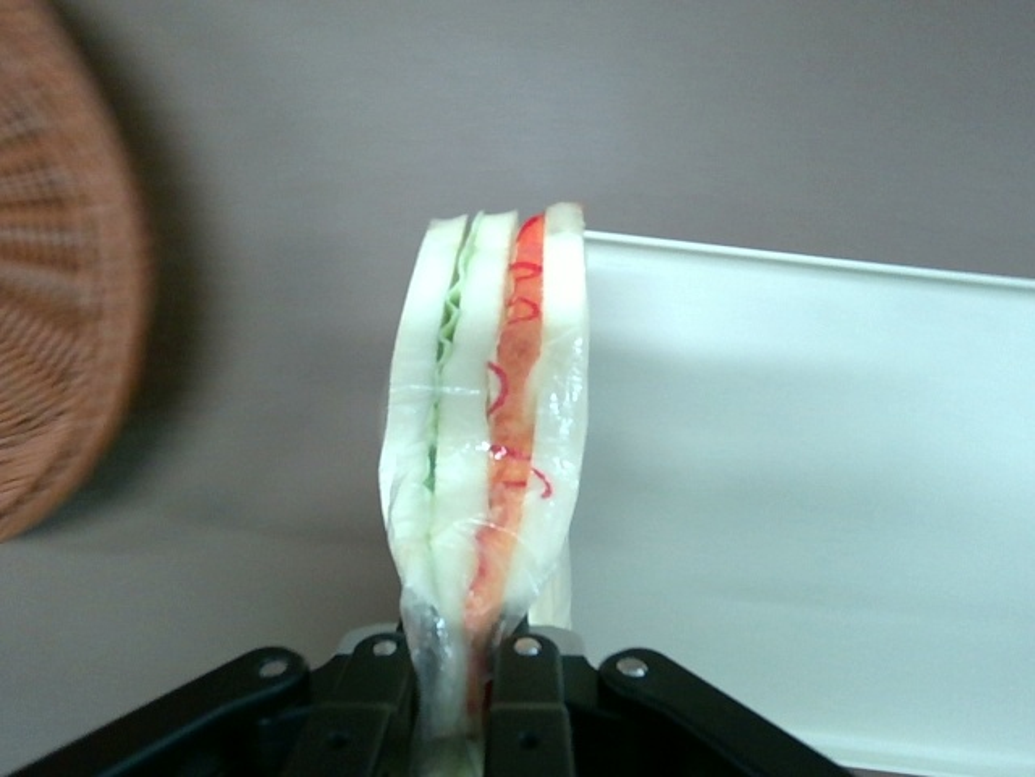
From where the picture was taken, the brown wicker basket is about 11.3 in away.
